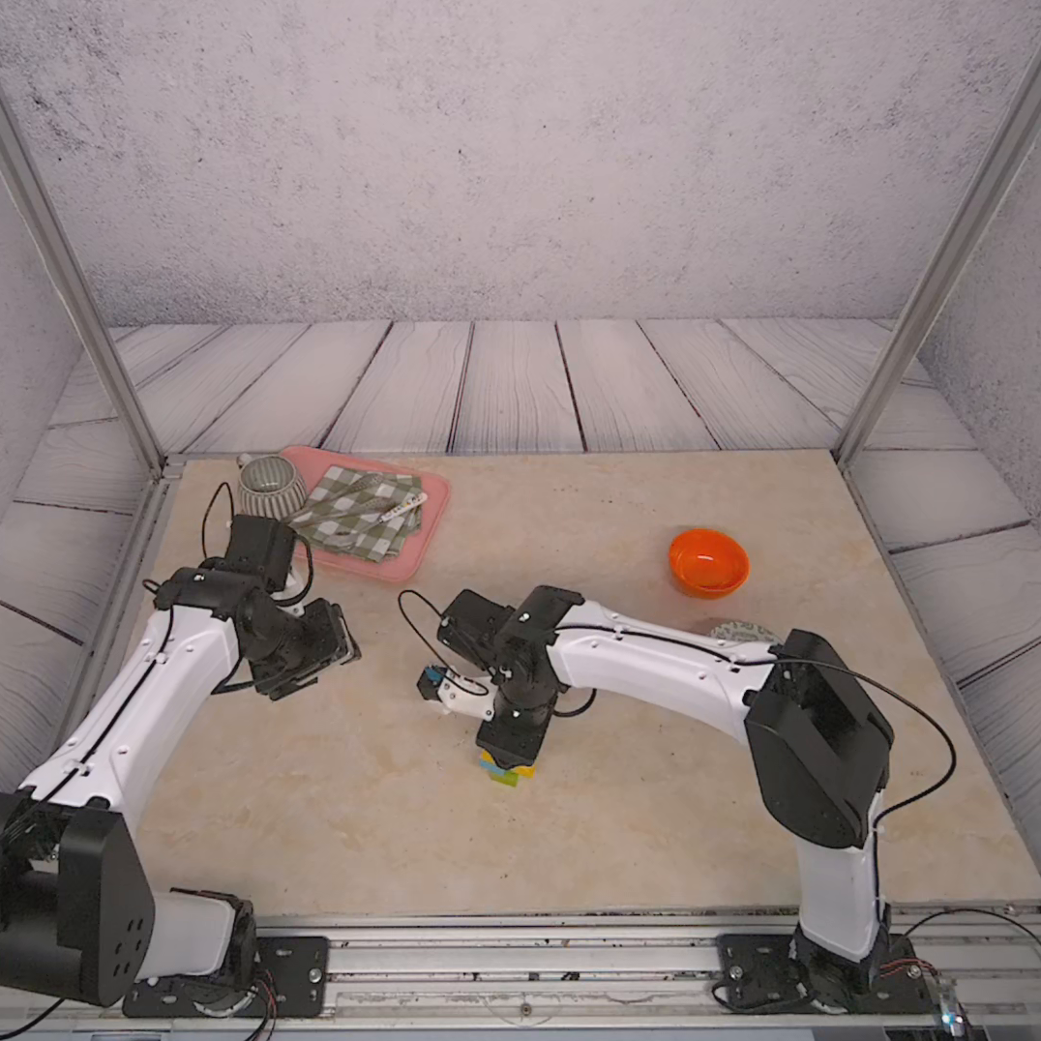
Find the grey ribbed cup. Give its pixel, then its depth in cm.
(269, 484), 118.0 cm
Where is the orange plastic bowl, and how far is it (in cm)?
(711, 563), 105.7 cm
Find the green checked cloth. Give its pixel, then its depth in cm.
(355, 512), 114.9 cm
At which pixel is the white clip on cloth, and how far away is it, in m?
(412, 499), 1.146 m
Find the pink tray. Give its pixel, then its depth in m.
(312, 463), 1.258 m
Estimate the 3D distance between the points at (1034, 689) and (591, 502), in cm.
61.1
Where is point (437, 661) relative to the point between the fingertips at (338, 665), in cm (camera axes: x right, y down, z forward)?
11.6, -1.4, -4.8
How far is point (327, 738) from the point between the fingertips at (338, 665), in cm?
14.1
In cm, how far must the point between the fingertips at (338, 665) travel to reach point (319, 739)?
14.4
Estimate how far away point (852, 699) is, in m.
0.518
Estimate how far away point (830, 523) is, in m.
1.149
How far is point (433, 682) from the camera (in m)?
0.797
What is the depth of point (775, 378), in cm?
116.1
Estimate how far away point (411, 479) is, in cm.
119.4
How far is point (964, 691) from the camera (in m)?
0.992
